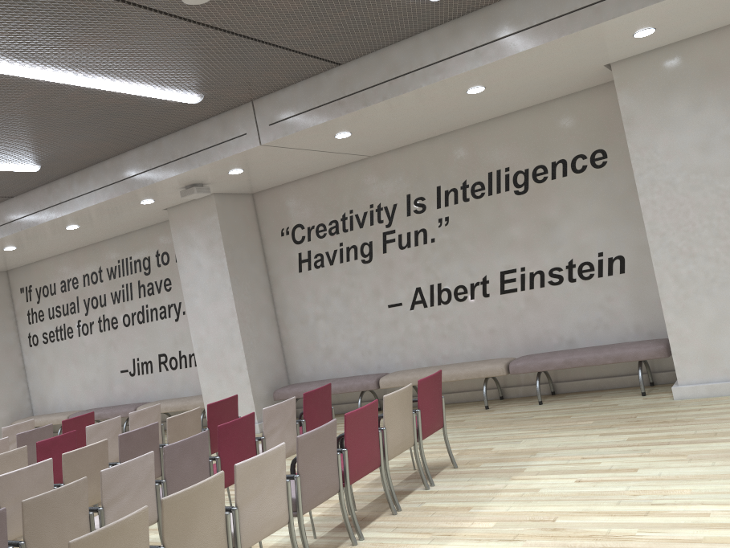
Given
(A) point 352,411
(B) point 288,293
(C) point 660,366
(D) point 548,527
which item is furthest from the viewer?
(B) point 288,293

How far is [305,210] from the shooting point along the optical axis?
34.7ft

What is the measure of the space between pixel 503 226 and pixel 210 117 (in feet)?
12.5

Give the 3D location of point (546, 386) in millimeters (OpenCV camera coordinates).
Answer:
(2244, 1384, 8777)

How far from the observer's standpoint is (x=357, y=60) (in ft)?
23.3

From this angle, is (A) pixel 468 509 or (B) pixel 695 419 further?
(B) pixel 695 419

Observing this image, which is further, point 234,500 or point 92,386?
point 92,386

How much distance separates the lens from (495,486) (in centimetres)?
561

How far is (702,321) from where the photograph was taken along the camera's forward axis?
7.04 meters

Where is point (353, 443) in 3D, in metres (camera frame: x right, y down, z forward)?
(-0.08, 1.21, 5.12)

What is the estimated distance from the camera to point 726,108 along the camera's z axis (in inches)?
266

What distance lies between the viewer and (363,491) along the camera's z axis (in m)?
6.24

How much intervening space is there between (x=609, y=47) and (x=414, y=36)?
1.84 meters

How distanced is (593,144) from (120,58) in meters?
5.26

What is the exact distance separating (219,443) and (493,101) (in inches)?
186

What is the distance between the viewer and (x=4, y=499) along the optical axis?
5.47 metres

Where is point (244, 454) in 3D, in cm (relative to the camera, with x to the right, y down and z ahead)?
(-100, 149, 594)

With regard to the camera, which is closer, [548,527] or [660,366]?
[548,527]

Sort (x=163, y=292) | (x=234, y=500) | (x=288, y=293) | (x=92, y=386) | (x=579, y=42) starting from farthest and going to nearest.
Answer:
(x=92, y=386) → (x=163, y=292) → (x=288, y=293) → (x=234, y=500) → (x=579, y=42)

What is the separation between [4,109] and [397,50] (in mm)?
3709

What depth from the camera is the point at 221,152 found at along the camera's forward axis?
8173 millimetres

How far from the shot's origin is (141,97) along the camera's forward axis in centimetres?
704

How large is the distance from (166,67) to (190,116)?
5.56 feet
